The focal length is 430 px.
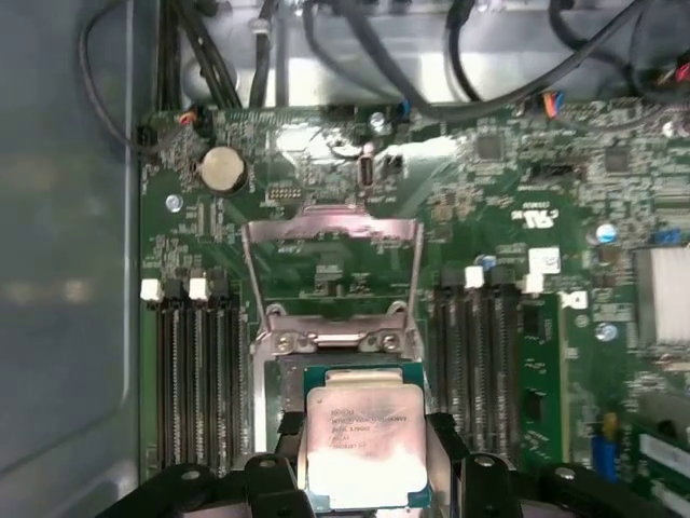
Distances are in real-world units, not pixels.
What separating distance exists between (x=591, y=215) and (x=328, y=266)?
4.81 inches

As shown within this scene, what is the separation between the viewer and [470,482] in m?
0.099

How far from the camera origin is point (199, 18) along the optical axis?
210 mm

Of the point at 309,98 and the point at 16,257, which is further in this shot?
the point at 309,98

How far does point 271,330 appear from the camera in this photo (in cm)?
19.0

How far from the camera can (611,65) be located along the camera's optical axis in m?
0.197

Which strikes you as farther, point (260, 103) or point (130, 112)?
point (260, 103)

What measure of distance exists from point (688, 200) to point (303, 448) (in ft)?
0.656

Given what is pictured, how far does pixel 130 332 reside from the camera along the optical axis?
0.619ft

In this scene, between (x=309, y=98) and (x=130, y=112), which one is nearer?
(x=130, y=112)

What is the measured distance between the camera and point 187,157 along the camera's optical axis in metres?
0.198

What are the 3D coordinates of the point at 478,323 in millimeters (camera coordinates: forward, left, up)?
(189, -60, -26)

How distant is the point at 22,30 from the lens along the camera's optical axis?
5.13 inches

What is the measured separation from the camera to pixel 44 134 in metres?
0.139

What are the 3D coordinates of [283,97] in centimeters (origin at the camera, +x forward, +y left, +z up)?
(21.4, 3.0, 8.3)

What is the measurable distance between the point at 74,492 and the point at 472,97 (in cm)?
23.2

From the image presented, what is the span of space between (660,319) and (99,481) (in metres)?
0.241

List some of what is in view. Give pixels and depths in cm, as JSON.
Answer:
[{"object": "coin battery", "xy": [223, 166], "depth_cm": 19.2}, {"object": "cpu cover", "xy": [329, 229], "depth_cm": 19.5}]
